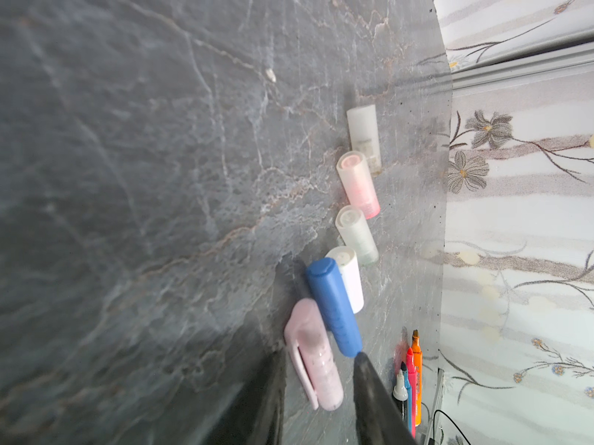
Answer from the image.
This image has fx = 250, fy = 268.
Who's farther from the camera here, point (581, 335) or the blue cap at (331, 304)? Point (581, 335)
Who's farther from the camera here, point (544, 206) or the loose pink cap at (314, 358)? Point (544, 206)
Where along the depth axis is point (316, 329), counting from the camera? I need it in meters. 0.100 m
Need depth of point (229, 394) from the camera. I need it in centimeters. 8.1 cm
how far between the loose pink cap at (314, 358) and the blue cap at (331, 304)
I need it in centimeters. 2.1 cm
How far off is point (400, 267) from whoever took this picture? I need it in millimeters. 246 mm
